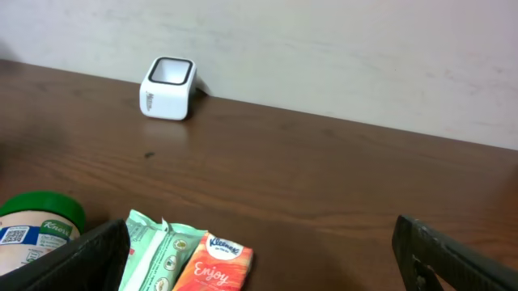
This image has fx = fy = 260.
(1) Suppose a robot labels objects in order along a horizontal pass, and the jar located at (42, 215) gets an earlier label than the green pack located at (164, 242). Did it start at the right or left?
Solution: left
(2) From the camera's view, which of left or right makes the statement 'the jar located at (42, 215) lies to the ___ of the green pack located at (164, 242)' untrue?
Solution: right
